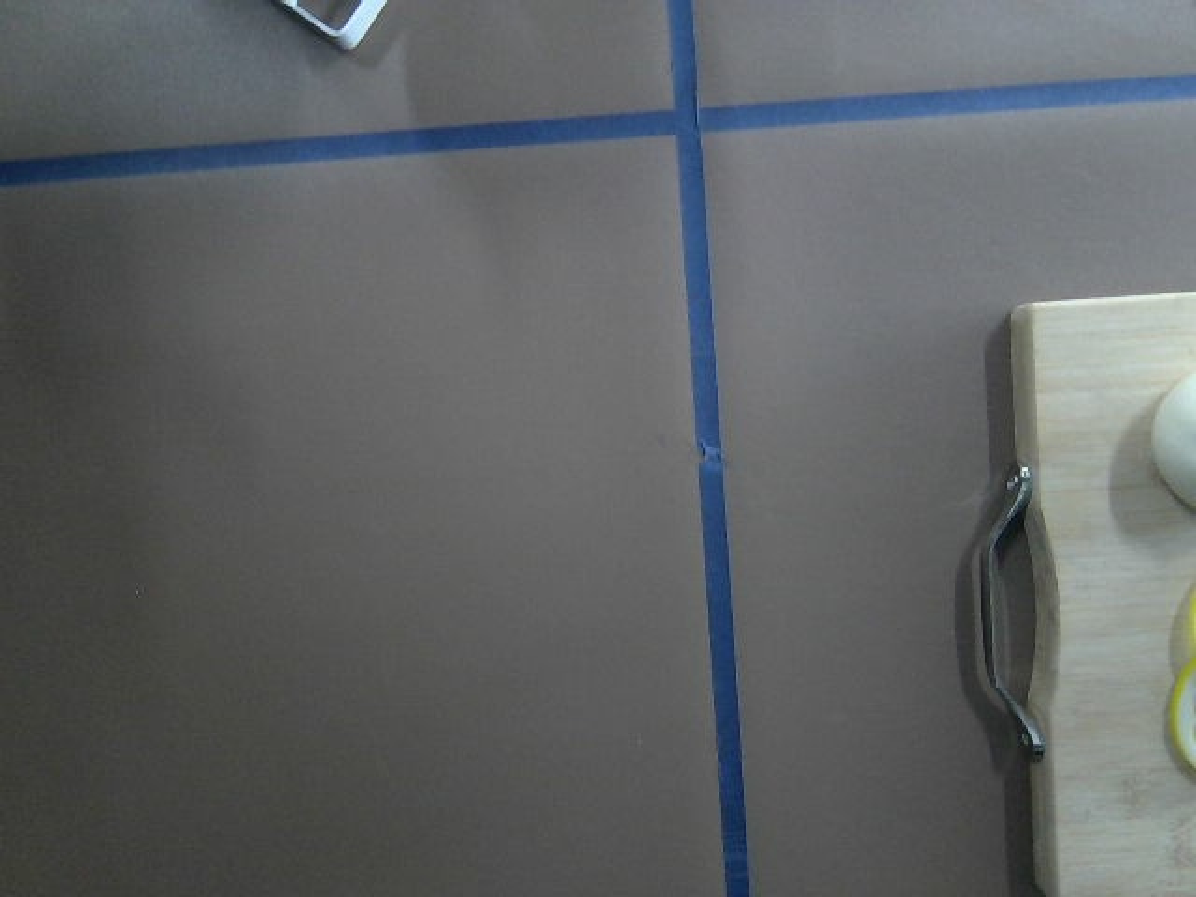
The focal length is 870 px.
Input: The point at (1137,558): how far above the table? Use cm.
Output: 1.7 cm
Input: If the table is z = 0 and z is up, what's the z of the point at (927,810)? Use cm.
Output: 0.0 cm
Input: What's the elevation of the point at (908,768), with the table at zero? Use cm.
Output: 0.0 cm
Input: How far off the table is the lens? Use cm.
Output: 34.8 cm
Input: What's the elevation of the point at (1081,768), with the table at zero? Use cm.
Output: 1.6 cm
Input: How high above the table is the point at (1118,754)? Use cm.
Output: 1.7 cm
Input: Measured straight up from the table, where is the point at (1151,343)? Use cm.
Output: 1.7 cm
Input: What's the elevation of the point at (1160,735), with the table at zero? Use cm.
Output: 1.7 cm
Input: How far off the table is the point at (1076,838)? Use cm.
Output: 1.5 cm
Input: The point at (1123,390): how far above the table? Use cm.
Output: 1.7 cm
